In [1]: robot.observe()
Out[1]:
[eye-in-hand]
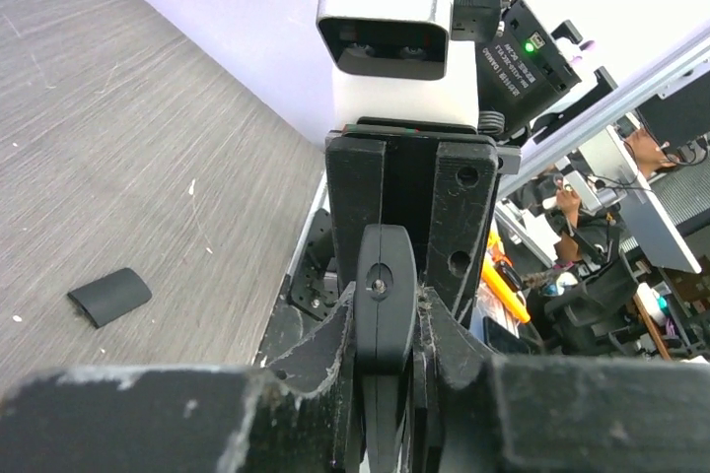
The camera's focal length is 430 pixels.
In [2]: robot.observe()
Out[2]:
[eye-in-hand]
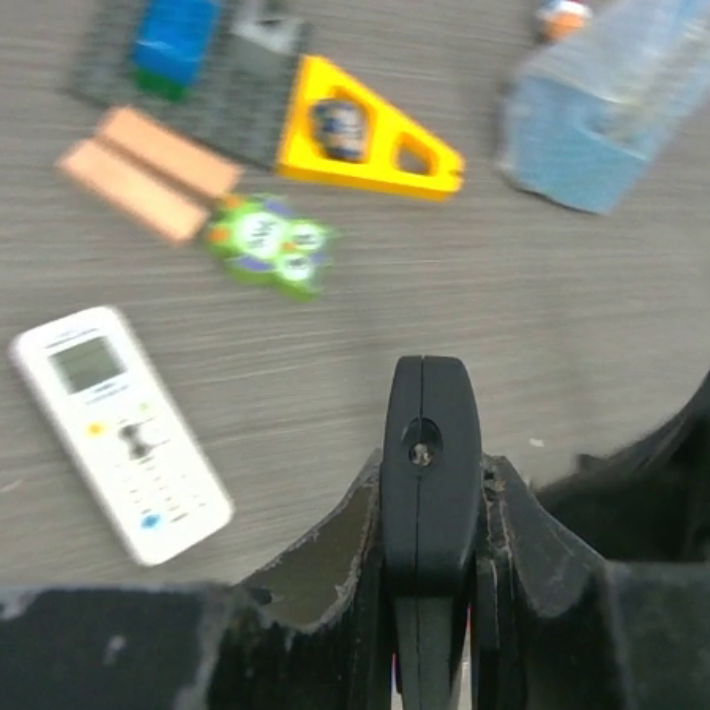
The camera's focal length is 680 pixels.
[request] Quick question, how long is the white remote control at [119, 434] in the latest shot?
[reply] 13.2 centimeters.
